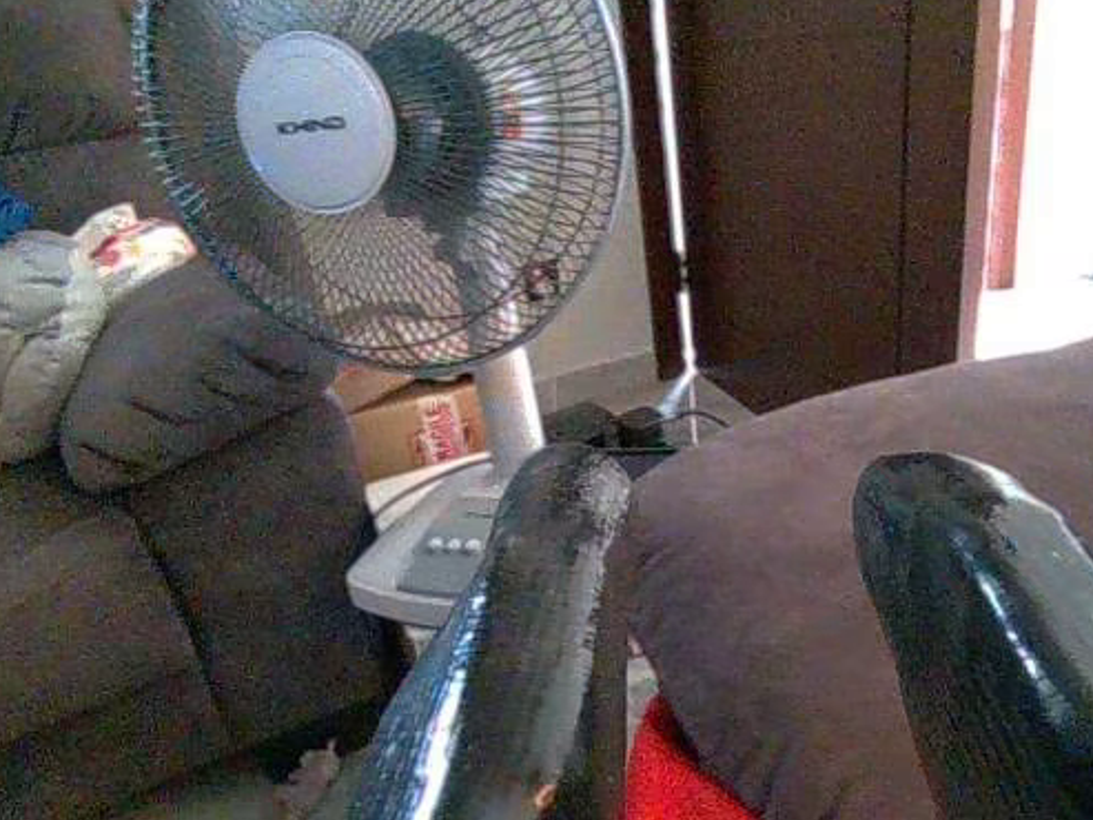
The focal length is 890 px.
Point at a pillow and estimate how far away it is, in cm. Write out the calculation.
Position in the image: (29, 302)
Endpoints: (29, 233), (29, 457)
Apparent span = 457 - 233 = 224 px
True span ≈ 24.2 cm
Depth = focal length · true span / apparent span = 890 · 24.2 / 224 = 96.2 cm
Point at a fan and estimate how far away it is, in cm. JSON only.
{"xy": [384, 145], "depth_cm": 54.7}
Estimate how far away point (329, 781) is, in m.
1.08
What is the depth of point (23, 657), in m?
0.86
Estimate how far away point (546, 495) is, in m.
0.08
